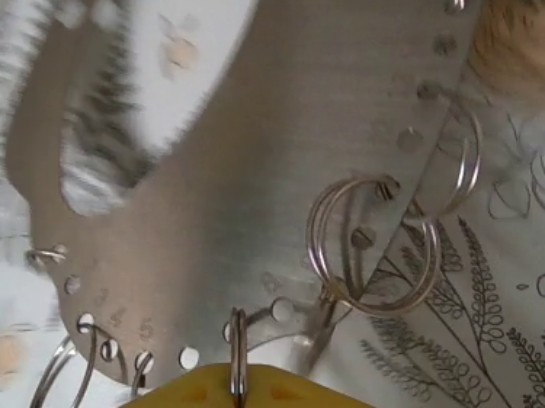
Checking: how far is the surface at (525, 235) from my camera right now? I need it in cm. Just the number.
12.6
Measure the surface at (307, 190) to the surface at (525, 235), straight line. I need it in cm. Just the number.
4.8
What distance separates the surface at (398, 221) from the surface at (509, 324)? I need it in cm. Just the number.
3.1
Distance of the surface at (500, 138) from the lens? I need it in cm. Just the number.
13.0
distance from camera to the surface at (348, 270)? I need it in cm. Just the number.
12.8
